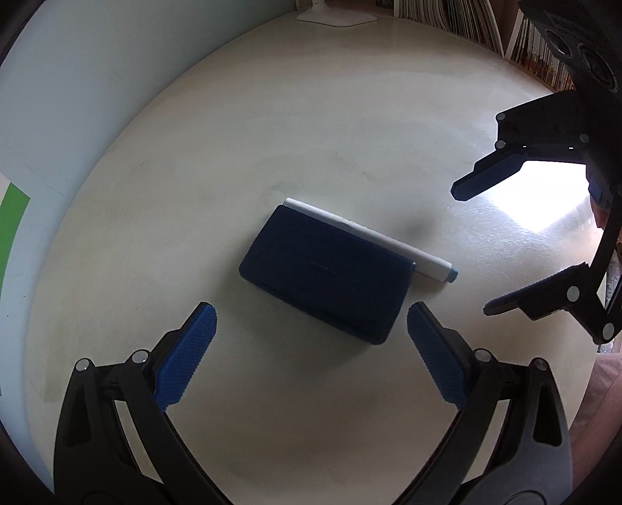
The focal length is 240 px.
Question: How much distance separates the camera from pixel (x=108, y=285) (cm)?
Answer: 16.1

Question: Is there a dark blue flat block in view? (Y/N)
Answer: Y.

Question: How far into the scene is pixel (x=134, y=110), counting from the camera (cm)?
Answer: 26.8

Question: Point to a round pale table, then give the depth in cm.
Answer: (x=311, y=116), 20.0 centimetres

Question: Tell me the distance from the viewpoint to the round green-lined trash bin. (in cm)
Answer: Round green-lined trash bin not visible.

